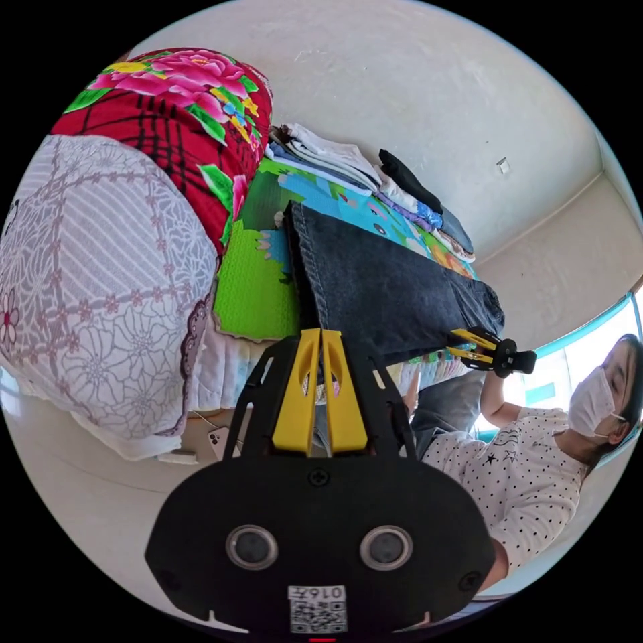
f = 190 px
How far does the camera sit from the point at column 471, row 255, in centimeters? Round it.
115
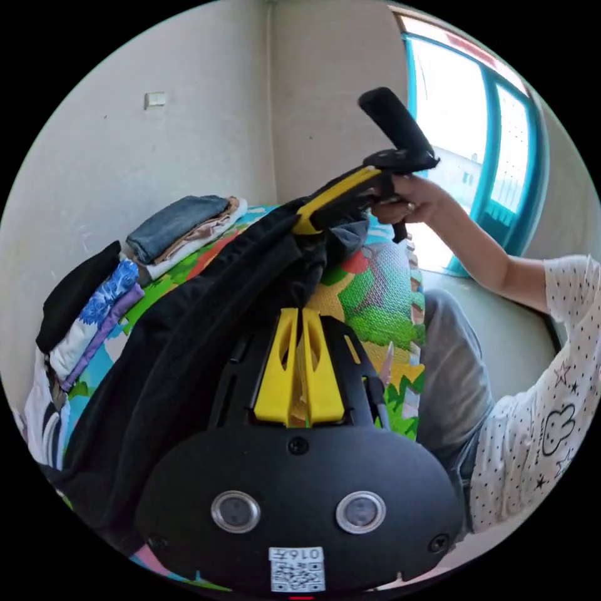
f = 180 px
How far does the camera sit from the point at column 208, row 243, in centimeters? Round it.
65
